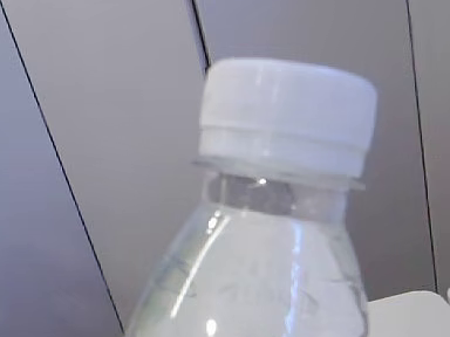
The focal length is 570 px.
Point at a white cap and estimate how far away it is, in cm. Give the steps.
Position in the image: (287, 116)
Opposite edges: (280, 170), (295, 64)
Size in the image = √((295 - 280)² + (170 - 64)²) = 107 px
True size ≈ 1.8 cm
Depth = focal length · true size / size in the image = 570 · 1.8 / 107 = 9.6 cm
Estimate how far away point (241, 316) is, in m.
0.096
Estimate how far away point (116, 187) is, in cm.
132.7
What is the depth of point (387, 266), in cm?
142.1
